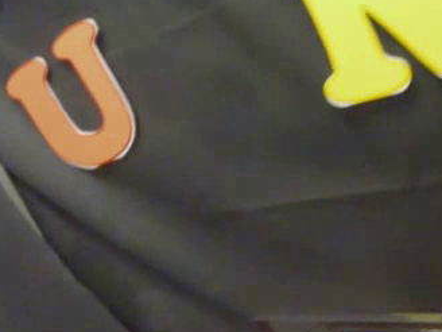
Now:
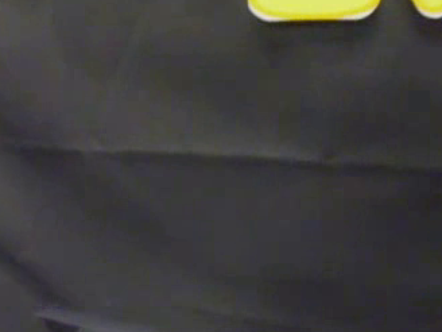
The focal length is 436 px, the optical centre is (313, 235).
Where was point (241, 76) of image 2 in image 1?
[339, 142]
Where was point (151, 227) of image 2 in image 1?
[307, 252]
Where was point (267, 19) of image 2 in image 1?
[342, 105]
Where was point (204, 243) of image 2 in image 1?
[348, 256]
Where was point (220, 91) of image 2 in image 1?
[328, 154]
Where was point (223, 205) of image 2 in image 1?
[354, 228]
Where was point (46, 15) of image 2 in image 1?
[181, 122]
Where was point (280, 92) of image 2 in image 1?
[369, 147]
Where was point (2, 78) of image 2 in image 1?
[160, 168]
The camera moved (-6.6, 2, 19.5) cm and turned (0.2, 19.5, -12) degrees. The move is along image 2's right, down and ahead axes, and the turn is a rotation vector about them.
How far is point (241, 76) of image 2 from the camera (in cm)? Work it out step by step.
Match in image 1: (339, 142)
Lens distortion: too large to triangulate
Depth ≈ 40.3 cm
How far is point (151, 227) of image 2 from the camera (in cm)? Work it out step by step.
Match in image 1: (307, 252)
Lens distortion: too large to triangulate
Depth ≈ 55.9 cm
